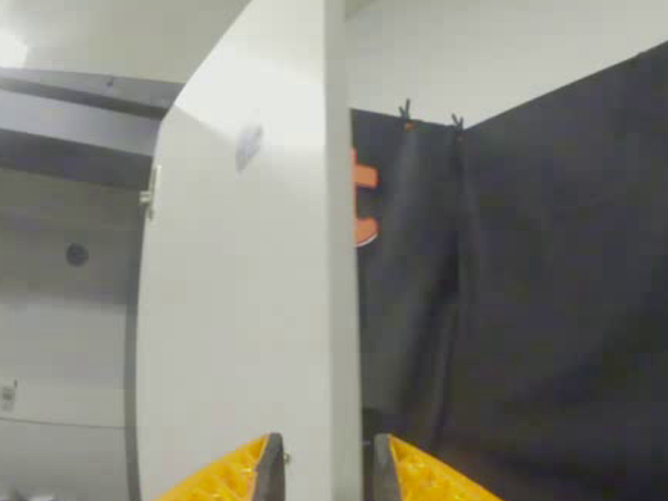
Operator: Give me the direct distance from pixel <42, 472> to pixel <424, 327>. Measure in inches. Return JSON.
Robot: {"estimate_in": 33.7}
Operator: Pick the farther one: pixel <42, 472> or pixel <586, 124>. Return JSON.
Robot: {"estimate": "pixel <586, 124>"}
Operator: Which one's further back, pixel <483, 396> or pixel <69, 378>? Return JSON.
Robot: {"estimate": "pixel <483, 396>"}
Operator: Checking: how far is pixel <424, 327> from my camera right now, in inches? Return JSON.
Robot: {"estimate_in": 44.2}
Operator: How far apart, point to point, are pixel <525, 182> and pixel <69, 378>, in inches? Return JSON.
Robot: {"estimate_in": 40.7}
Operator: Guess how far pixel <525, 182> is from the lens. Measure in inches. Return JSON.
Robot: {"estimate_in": 43.5}
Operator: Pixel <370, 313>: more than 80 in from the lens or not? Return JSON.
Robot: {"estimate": false}
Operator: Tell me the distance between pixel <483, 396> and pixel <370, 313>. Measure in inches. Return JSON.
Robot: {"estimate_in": 12.9}
